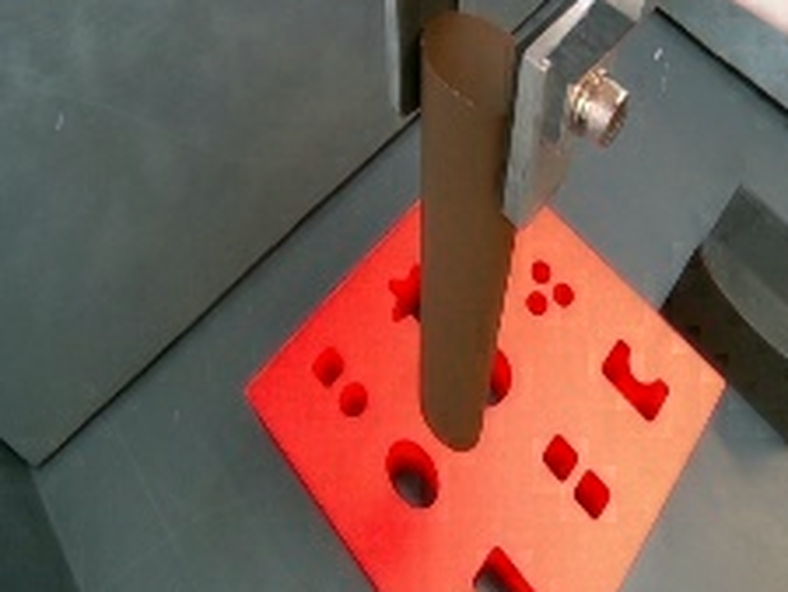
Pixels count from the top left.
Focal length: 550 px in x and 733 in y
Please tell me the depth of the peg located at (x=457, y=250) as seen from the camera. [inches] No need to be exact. 7 in.
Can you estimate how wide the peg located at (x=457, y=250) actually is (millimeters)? 30 mm.
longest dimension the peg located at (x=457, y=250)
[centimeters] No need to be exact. 16 cm.
